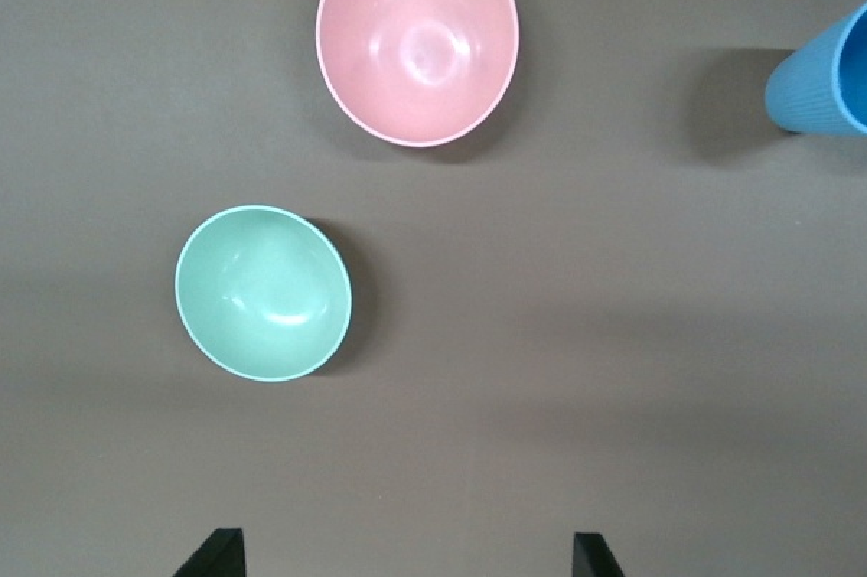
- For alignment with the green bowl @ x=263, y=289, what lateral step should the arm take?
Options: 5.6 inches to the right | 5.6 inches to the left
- 5.6 inches to the left
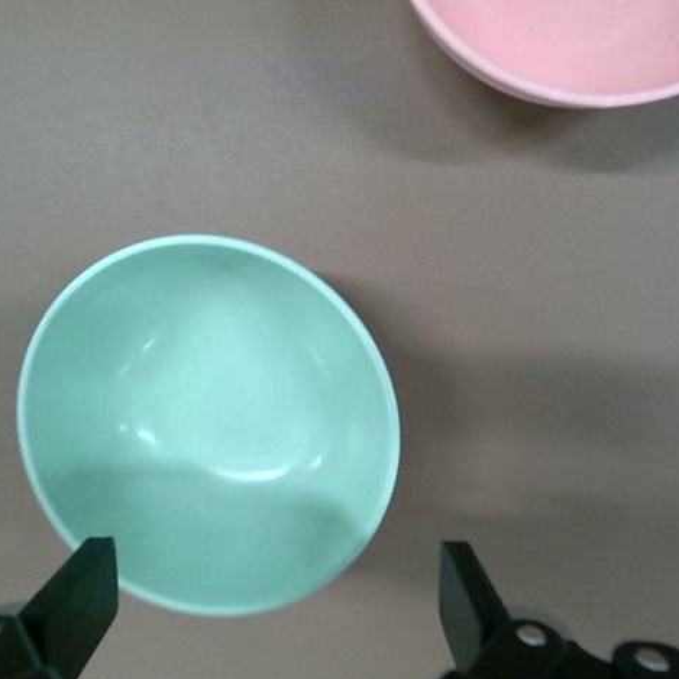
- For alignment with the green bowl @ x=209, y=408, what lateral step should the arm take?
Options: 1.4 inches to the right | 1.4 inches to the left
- 1.4 inches to the left
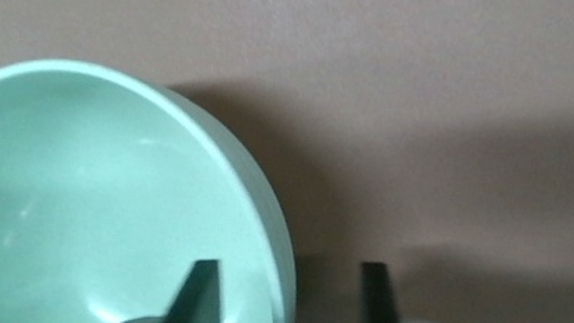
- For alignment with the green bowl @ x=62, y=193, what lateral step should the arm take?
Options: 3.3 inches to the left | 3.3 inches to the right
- 3.3 inches to the left
